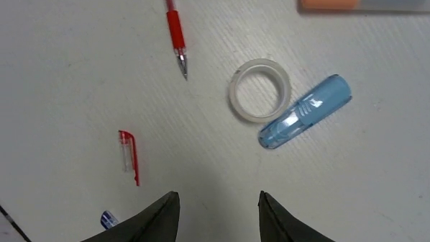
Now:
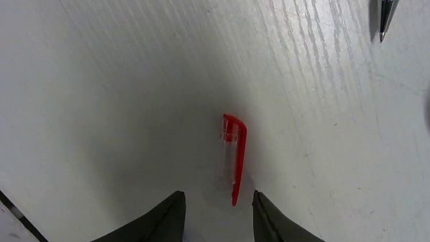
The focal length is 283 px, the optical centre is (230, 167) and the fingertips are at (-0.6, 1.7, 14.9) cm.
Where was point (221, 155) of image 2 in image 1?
[123, 154]
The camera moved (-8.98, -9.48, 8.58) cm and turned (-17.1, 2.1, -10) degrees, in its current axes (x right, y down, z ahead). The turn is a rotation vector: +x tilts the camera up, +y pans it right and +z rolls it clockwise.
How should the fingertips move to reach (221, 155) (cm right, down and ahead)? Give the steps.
Same point in image 1: (123, 154)
Lens distortion: small
With the camera's turn undone = (123, 154) rotated by (17.1, -2.1, 10) degrees = (115, 43)
Shift in y = 43 - 155 = -112 px
Pixels from centre = 43 - 167 = -124 px
Depth = (focal length * move down - pixels from centre * move ahead) / shift = (283 * (-9.48) - (-124) * 8.58) / (-112) = (-2682.84 - (-1063.92)) / (-112) = -1618.92 / (-112) = 14.5 cm
Right of the camera = (x - centre x) * depth / focal length = (221 - 230) * 14.5 / 283 = -0.5 cm
Down from the camera = (y - centre y) * depth / focal length = (155 - 167) * 14.5 / 283 = -0.6 cm
From the fingertips = (right, down, depth) - fingertips = (-0.5, -0.6, 14.5) - (-0.6, 1.7, 14.9) = (0.1, -2.3, -0.4) cm
Is that point where the fingertips would close? maybe
